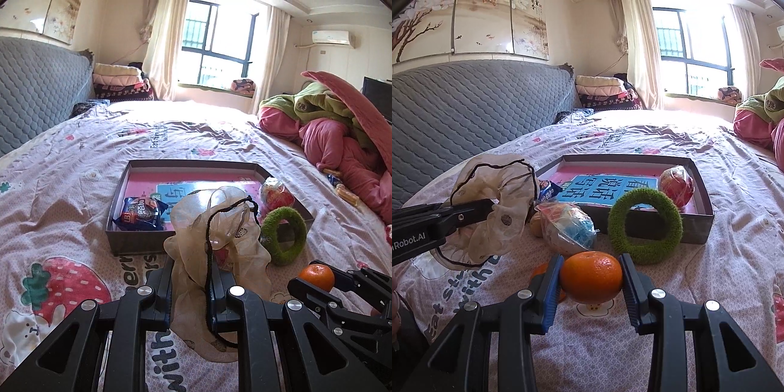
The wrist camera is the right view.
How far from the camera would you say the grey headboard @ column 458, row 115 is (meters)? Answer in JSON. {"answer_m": 0.645}
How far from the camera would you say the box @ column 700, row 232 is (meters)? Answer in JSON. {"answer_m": 0.176}
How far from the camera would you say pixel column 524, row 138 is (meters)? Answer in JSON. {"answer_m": 0.807}
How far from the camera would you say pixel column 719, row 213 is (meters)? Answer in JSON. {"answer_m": 0.219}
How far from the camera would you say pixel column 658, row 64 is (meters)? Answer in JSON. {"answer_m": 2.011}
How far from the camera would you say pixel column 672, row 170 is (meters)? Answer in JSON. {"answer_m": 0.229}
